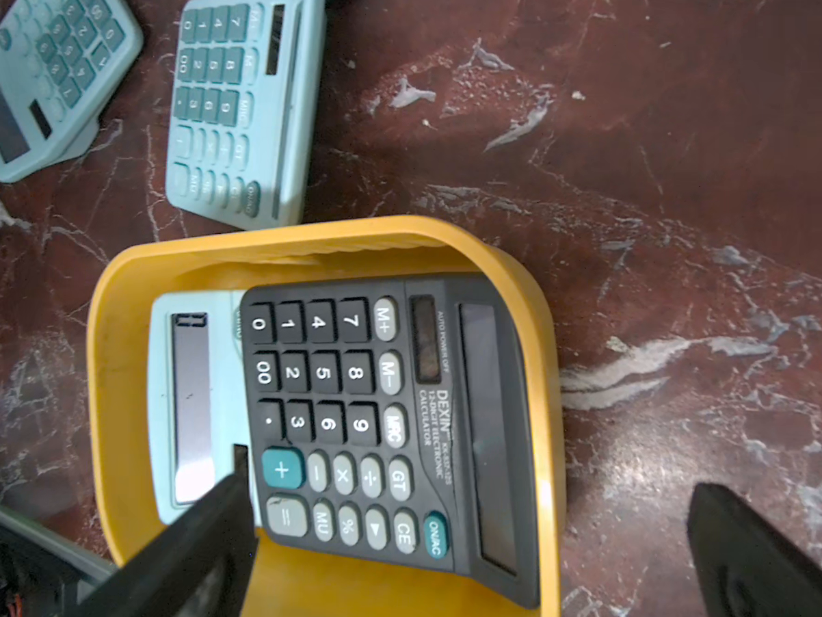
If this photo were flipped upside down, would the light blue calculator at column 34, row 82 appear below the black calculator at column 385, row 366?
yes
Sorting items by how far they are from the camera, farthest first, does the light blue calculator at column 34, row 82 come after the black calculator at column 385, row 366?
no
After a left-right flip of the image, is the black calculator at column 385, row 366 to the left or right of the light blue calculator at column 34, row 82?
left
If the light blue calculator at column 34, row 82 had been mistakenly moved to exactly where the black calculator at column 385, row 366 is, which way would it need to go back in the image, right or left?
left
Compared with the light blue calculator at column 34, row 82, does the black calculator at column 385, row 366 have more room between it and the photo's bottom edge?
no
If the light blue calculator at column 34, row 82 and the black calculator at column 385, row 366 were lined up directly in front of the lens without changing how far each is from it, which would be at least partly hidden, the light blue calculator at column 34, row 82 or the black calculator at column 385, row 366?
the light blue calculator
